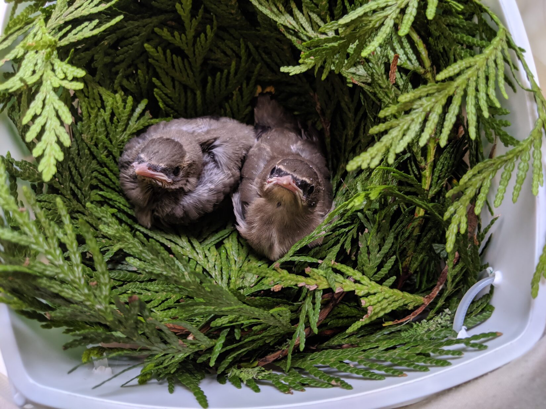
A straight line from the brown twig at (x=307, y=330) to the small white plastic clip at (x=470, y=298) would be 0.089 m long.
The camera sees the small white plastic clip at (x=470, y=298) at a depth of 0.277 m.
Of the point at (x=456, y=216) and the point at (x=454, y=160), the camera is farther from the point at (x=454, y=160).
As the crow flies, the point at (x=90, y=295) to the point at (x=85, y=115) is 0.132 m.
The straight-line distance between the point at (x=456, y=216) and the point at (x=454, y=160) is 0.055 m.
